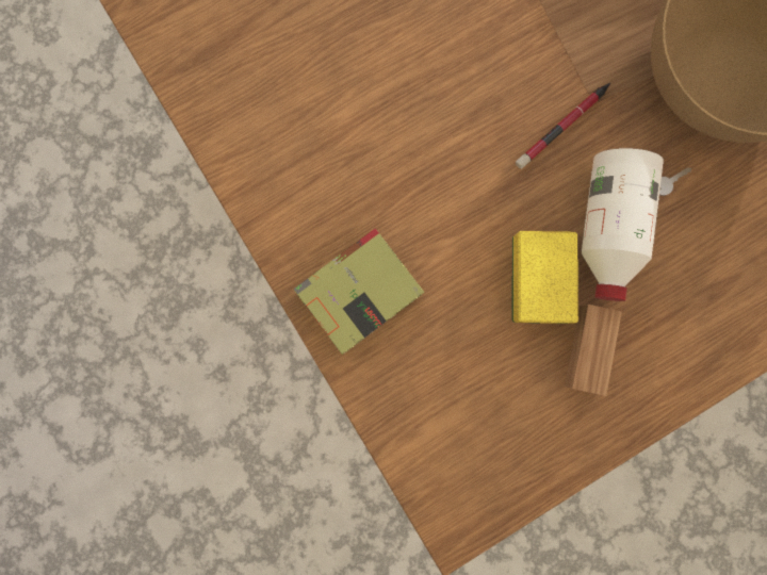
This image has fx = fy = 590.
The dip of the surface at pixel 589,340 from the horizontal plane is 0 deg.
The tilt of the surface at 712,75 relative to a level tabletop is 0 deg.
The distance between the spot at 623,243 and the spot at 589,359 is 4.9in.
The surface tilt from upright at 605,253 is 40 deg.
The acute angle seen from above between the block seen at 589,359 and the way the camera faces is 13 deg.
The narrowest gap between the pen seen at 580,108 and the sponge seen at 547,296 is 2.9in.
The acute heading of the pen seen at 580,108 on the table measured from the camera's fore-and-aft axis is 48 deg.
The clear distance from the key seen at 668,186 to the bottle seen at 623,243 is 0.8in.
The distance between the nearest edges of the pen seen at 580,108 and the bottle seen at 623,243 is 1.9in.
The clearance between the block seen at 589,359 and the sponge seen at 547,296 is 0.3in.
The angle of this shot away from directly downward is 5 deg.
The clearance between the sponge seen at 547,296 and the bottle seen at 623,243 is 0.2in.
